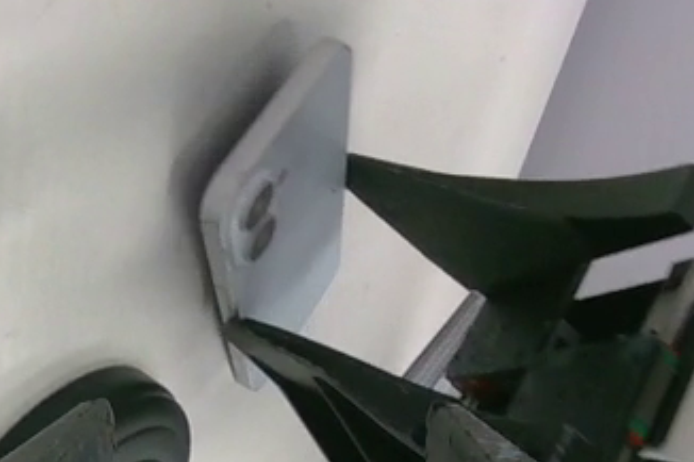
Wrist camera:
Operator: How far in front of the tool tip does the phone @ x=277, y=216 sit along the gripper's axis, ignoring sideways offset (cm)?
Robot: 11.4
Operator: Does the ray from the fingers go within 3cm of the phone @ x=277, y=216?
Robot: No
